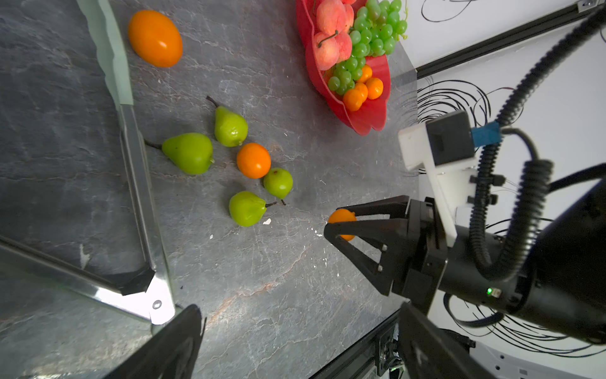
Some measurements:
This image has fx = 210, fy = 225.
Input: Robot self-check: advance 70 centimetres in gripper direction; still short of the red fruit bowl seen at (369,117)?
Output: no
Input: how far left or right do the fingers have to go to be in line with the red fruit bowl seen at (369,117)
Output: right: 12.0 centimetres
